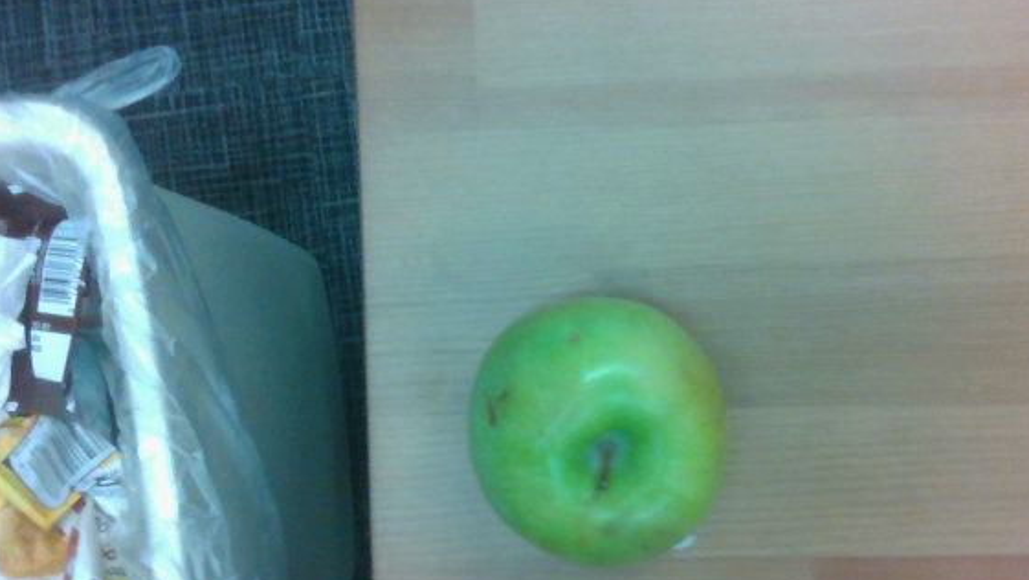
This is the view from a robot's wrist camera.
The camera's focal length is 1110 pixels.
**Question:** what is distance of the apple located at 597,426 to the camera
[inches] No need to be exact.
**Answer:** approximately 11 inches

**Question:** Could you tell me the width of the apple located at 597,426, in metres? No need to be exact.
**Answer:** approximately 0.07 metres

